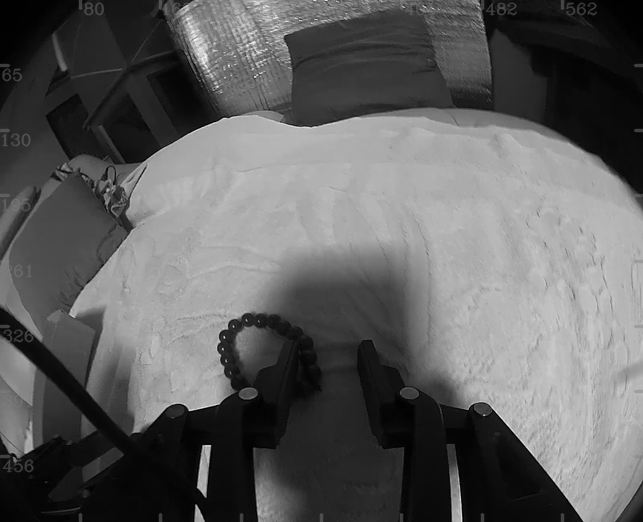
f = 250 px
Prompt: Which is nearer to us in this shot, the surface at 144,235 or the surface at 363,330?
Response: The surface at 363,330

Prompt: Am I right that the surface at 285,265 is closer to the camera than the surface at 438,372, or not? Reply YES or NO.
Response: NO

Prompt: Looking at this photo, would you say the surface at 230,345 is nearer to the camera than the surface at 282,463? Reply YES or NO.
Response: NO

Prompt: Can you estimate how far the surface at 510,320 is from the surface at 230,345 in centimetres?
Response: 16.9 centimeters

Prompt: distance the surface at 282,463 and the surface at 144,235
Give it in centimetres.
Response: 44.5 centimeters

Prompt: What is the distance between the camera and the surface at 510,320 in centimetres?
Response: 10.8 centimeters

